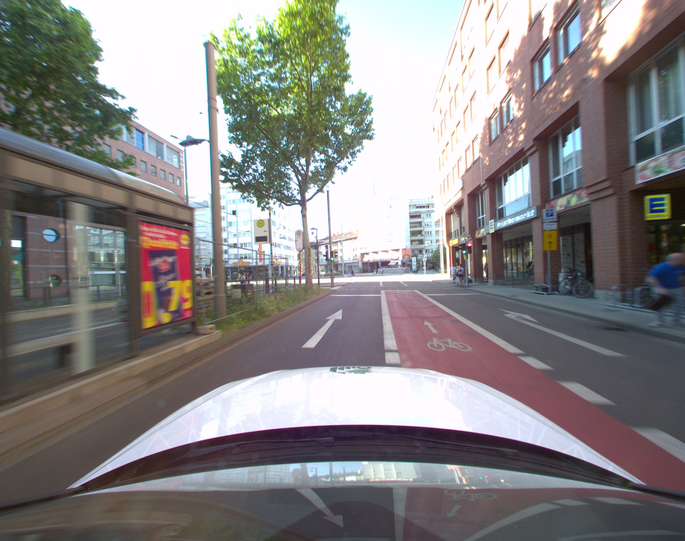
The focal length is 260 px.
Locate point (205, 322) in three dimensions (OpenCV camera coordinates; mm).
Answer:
(-3339, 1242, 6040)

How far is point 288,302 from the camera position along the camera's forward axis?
10444 millimetres

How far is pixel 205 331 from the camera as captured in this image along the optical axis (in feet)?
17.1

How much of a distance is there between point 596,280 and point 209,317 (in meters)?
13.1

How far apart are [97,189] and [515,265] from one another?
2692 cm

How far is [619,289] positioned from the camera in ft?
28.1

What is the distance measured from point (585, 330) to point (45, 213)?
10724 mm

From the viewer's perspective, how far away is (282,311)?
8895 millimetres

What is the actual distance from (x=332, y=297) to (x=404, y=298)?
12.3ft

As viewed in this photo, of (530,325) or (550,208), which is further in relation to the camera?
(550,208)

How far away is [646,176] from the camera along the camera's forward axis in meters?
7.64

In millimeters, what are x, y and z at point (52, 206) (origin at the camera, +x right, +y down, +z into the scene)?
(-4861, -1016, 4230)

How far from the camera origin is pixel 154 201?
430cm

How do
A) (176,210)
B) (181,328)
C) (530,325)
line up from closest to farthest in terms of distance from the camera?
(176,210) → (181,328) → (530,325)

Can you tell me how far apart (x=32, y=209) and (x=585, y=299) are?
14.9 metres

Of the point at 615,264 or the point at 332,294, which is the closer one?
the point at 615,264

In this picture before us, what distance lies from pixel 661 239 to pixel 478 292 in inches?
348

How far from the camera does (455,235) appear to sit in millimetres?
28367

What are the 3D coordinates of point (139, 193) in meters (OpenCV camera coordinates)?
(-3.27, -1.18, 4.03)

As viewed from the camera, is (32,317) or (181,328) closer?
(181,328)

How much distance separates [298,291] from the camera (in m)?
12.5

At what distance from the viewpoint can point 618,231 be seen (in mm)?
8532

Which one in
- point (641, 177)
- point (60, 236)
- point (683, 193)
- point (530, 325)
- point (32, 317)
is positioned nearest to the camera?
point (530, 325)
